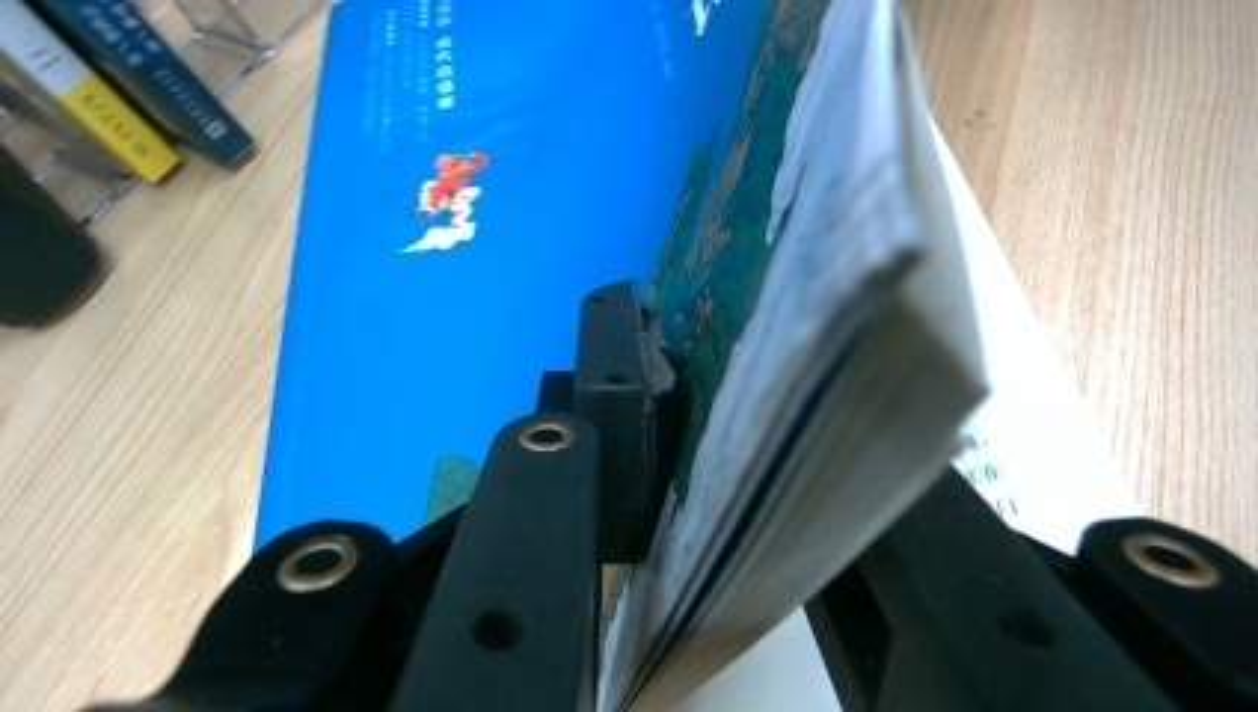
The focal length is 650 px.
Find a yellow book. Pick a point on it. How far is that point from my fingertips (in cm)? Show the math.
Where the fingertips would meet: at (685, 368), depth: about 11.2 cm
Yellow book: at (34, 45), depth: about 19.9 cm
Forward = object depth - fingertip depth = 19.9 - 11.2 = 8.7 cm
Right of the fingertips: about -19.4 cm
Down from the fingertips: about -9.8 cm
Straight-line distance = sqrt(forward^2 + right^2 + down^2) = sqrt(8.7^2 + (-19.4)^2 + (-9.8)^2) = 23.4 cm
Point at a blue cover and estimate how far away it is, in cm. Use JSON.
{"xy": [517, 117], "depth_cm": 20.6}
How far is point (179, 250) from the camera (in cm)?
22.9
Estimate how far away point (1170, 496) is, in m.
0.135
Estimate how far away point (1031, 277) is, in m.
0.164
